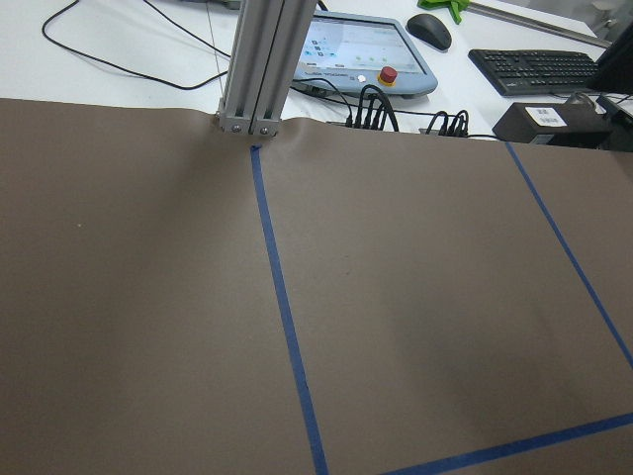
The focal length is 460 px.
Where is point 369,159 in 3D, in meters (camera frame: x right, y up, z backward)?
(0.066, 0.099, -0.573)

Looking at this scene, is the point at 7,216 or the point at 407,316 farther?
the point at 407,316

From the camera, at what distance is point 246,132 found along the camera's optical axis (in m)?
0.522

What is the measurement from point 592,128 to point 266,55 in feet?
2.411

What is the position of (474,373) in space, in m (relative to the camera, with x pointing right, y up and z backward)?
(0.154, -0.131, -0.448)

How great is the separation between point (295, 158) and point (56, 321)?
29.6 cm

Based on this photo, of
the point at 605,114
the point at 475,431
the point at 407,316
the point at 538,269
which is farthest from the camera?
the point at 605,114

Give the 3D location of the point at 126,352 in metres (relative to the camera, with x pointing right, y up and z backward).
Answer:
(-0.148, -0.088, -0.357)

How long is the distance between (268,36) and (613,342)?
1.669 feet

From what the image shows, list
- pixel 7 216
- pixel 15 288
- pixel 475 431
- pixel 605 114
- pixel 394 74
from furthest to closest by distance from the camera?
pixel 605 114
pixel 394 74
pixel 475 431
pixel 7 216
pixel 15 288

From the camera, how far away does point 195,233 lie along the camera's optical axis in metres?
0.436

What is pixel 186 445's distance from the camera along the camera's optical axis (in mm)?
335

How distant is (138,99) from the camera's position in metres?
0.655

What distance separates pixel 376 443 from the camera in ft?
1.244

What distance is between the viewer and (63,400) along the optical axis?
12.85 inches

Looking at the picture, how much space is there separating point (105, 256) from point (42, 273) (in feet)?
0.160

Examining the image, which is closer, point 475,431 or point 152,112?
point 475,431

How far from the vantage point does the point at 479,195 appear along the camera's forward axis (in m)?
0.602

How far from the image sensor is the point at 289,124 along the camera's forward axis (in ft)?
1.832

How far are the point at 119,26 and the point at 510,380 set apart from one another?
2.459ft

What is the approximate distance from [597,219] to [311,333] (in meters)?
0.488

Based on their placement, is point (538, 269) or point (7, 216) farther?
point (538, 269)

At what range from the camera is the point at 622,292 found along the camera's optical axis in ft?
1.925
